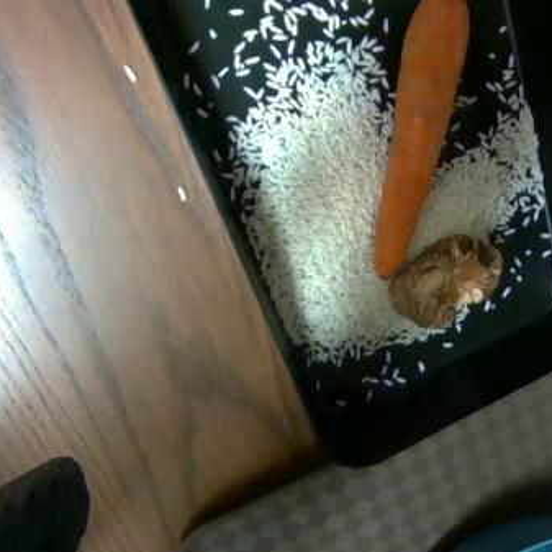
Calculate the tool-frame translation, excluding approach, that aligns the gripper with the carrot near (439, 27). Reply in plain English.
Aligning the claw with the carrot near (439, 27) in the gripper's frame takes 44 millimeters right and 76 millimeters up.

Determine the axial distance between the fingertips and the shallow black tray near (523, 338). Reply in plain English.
Along the gripper's pointing direction, the shallow black tray near (523, 338) lies ahead of the fingertips by 212 millimeters.

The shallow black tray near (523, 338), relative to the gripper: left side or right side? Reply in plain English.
The shallow black tray near (523, 338) lies to the gripper's right.

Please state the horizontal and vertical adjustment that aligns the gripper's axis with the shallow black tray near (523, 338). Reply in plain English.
To center the shallow black tray near (523, 338) on the tool axis, the gripper moves 113 millimeters right and 94 millimeters down.

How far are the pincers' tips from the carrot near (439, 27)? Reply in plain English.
The gap from the gripper tips to the carrot near (439, 27) is around 212 millimeters.

